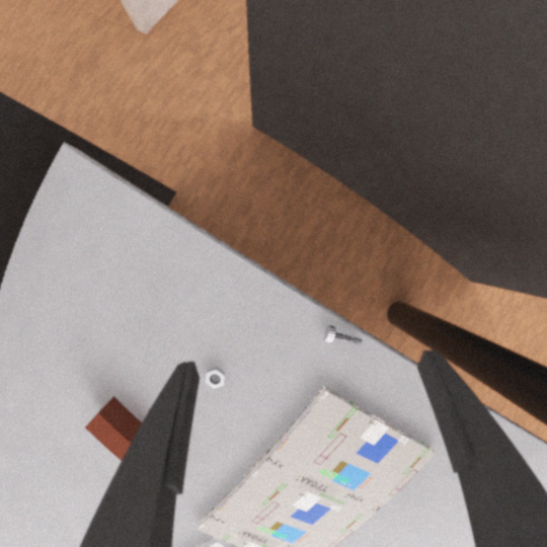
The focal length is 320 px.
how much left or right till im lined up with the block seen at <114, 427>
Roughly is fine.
left: 16 centimeters
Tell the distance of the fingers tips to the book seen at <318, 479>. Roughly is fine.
~26 centimeters
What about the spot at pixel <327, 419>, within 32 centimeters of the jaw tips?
yes
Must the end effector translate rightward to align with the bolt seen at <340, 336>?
yes
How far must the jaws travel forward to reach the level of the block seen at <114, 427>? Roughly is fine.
~6 centimeters
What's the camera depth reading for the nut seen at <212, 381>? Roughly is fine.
~27 centimeters
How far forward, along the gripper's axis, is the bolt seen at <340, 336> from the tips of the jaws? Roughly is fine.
~12 centimeters
